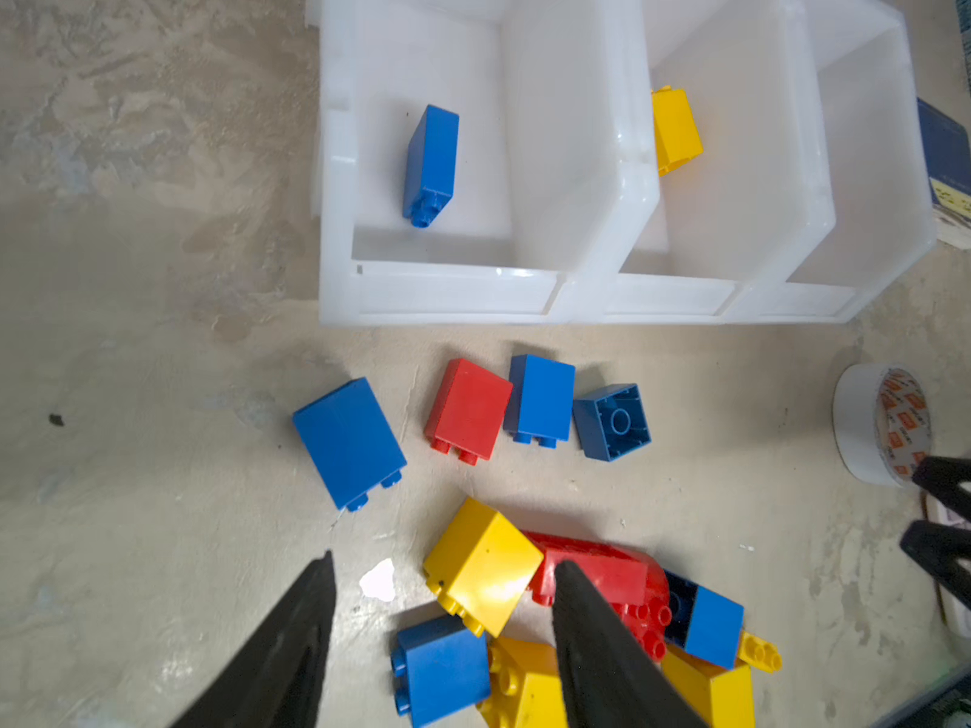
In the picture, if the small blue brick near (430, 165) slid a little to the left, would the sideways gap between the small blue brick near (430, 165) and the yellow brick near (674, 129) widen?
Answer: yes
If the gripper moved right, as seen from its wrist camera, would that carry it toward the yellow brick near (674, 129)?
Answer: yes
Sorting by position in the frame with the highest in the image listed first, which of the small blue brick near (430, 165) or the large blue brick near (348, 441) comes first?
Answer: the small blue brick
